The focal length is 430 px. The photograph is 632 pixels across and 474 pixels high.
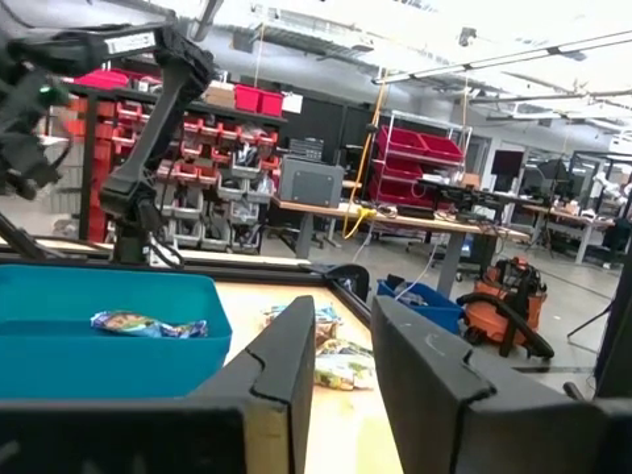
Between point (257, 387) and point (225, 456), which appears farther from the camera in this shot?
point (257, 387)

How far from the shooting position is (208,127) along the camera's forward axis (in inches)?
87.19

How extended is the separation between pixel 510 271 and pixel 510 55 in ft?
10.354

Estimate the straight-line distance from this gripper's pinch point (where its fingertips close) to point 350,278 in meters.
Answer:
0.732

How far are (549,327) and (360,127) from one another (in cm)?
293.2

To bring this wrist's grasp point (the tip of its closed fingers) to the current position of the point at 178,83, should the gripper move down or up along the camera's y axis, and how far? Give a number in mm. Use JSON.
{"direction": "up", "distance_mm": 278}

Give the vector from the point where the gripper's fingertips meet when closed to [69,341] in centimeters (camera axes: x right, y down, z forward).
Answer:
(-21.6, 6.9, 24.2)

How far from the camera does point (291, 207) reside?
2404 mm

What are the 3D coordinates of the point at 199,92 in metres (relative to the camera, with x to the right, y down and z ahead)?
(-0.207, -0.255, 0.748)

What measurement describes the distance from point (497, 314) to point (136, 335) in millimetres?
2746

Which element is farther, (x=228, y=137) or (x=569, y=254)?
(x=569, y=254)

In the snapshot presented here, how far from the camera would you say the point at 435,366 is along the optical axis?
0.069 metres

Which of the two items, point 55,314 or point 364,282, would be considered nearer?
point 55,314

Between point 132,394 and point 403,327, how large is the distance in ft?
1.243

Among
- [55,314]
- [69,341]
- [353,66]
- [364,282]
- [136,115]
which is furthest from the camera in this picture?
[353,66]

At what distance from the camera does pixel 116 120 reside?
2.264 metres

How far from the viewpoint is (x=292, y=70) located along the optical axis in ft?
16.861

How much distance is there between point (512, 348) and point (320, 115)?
3.277 m

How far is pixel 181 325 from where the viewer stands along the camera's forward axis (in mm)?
524

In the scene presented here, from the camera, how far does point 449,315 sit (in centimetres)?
290.2

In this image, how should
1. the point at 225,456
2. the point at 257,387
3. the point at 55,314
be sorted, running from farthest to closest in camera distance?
the point at 55,314 → the point at 257,387 → the point at 225,456

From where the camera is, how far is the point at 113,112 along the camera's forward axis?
228.2cm

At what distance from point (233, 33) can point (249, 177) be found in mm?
3378

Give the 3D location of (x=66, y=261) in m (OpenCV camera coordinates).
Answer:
(-0.393, 0.038, 0.654)

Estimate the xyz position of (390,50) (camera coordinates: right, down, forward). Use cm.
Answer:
(88.0, -221.5, 510.2)

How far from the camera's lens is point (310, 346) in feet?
0.260

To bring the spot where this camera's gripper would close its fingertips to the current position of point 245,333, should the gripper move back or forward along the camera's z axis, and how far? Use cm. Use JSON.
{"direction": "forward", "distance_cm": 46.1}
